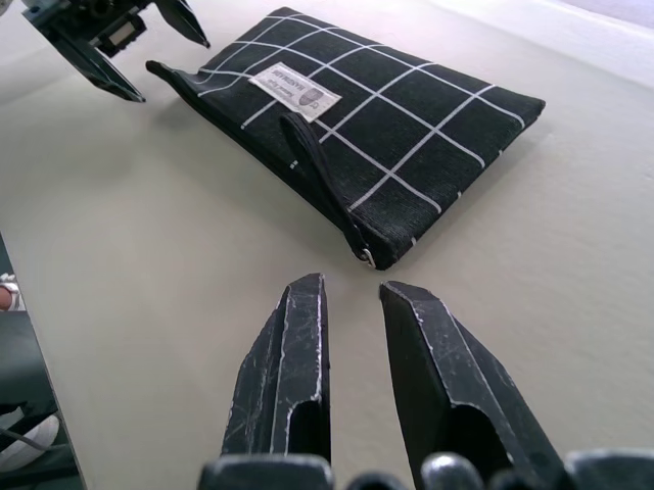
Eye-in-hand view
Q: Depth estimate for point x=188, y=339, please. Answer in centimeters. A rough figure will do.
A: approximately 19 centimeters
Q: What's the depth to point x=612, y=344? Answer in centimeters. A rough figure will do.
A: approximately 15 centimeters
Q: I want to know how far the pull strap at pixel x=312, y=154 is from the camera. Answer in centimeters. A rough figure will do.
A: approximately 19 centimeters
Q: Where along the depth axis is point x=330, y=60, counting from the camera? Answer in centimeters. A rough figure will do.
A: approximately 27 centimeters
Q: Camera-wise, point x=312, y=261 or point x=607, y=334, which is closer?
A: point x=607, y=334
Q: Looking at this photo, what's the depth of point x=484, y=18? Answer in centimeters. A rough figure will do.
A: approximately 29 centimeters
